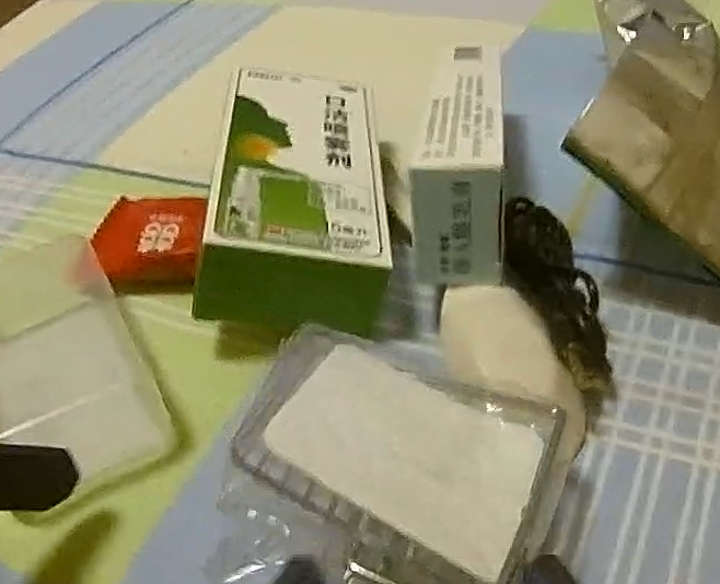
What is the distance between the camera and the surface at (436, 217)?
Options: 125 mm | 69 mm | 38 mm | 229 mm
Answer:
229 mm
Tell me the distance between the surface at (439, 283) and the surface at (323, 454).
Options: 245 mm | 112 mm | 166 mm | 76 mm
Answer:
112 mm
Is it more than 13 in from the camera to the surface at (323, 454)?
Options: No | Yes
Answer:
No
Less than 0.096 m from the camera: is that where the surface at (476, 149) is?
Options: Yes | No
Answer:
No
